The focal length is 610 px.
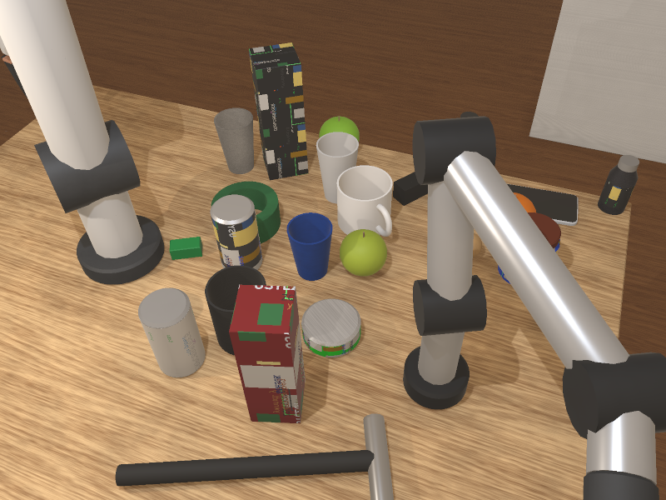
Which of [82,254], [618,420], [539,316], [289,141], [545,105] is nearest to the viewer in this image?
[618,420]

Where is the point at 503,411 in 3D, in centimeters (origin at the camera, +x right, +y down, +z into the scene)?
(22.4, 21.2, 79.7)

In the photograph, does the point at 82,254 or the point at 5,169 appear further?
the point at 5,169

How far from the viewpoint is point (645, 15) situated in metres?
1.89

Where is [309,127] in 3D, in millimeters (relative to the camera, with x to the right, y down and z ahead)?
(-94, -488, 2410)

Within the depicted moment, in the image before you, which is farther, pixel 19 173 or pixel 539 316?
pixel 19 173

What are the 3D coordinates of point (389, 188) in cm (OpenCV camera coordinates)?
(9.4, -10.2, 101.5)

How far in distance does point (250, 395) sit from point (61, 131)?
1.340ft

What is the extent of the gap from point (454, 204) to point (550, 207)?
496 mm

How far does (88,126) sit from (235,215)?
23.1 cm

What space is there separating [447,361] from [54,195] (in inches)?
31.17

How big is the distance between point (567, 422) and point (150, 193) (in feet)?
2.60

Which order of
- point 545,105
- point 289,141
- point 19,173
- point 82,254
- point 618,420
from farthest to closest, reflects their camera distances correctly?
point 545,105 > point 19,173 > point 289,141 > point 82,254 > point 618,420

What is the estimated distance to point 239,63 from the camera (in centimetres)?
276.9

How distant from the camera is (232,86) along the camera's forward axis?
2.64m

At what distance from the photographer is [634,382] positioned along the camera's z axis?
1.585 feet

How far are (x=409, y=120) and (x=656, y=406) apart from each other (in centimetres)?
204.9

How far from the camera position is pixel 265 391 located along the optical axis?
737 millimetres

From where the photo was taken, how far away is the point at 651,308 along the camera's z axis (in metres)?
1.75

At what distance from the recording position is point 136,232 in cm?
96.0

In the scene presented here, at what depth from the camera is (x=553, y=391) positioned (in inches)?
32.11

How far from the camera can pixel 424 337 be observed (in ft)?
2.44
